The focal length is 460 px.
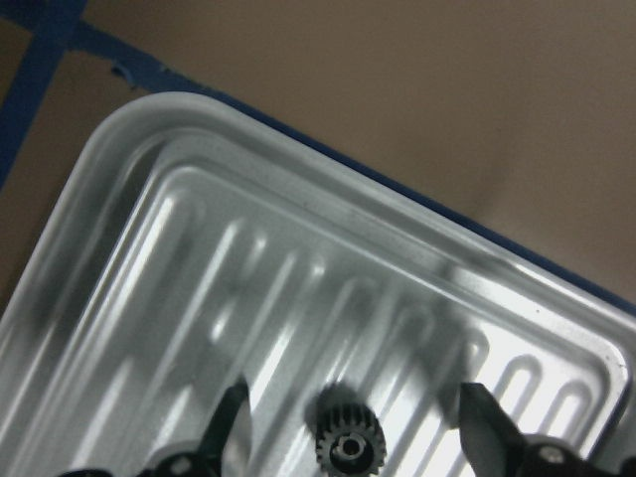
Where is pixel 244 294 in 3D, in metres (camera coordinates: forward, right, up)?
(0.147, -0.024, -0.018)

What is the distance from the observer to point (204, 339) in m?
0.147

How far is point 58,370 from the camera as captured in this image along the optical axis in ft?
0.472

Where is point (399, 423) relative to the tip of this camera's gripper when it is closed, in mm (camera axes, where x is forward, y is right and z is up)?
(-6, 15, -4)

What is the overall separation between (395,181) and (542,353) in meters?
0.077

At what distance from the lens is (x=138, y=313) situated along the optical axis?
145 mm

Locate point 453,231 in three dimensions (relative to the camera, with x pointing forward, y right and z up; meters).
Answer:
(0.149, 0.043, 0.002)

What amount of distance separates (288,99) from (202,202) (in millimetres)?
42

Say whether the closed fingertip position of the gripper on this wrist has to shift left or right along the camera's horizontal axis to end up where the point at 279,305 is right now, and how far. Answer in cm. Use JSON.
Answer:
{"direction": "left", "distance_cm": 2.5}

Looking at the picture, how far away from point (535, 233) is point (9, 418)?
17.8cm

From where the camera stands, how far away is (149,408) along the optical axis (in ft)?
0.485

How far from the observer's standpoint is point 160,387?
0.484 ft

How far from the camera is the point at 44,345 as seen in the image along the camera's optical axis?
0.466ft

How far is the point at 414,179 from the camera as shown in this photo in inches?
5.88

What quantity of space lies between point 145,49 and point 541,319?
0.503 ft

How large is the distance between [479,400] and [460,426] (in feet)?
0.066

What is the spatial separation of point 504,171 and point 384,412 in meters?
0.089

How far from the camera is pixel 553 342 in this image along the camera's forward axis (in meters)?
0.156

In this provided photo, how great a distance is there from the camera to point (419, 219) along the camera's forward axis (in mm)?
148

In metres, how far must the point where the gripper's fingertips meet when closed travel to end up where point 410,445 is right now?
0.023

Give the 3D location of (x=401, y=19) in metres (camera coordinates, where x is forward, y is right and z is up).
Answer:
(0.145, 0.026, 0.069)
